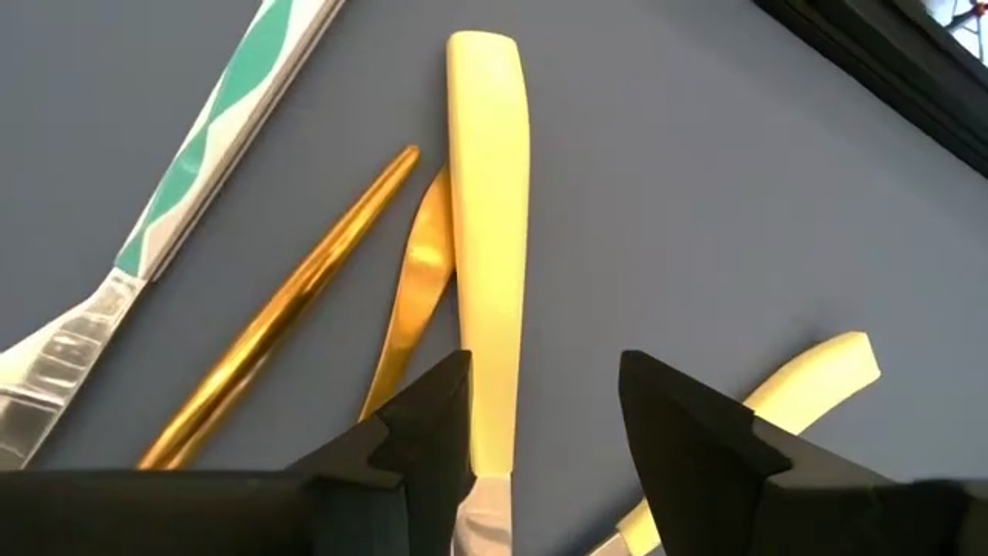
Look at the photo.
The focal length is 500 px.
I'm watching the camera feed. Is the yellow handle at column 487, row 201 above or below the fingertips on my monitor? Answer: The yellow handle at column 487, row 201 appears above the fingertips in the image.
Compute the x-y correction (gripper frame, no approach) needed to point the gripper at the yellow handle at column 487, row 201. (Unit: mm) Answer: Shift 13mm left and 34mm up.
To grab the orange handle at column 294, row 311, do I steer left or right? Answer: Pretty sure it's left.
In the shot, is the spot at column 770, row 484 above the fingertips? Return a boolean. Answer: False.
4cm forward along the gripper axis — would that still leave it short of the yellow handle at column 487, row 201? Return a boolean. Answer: false
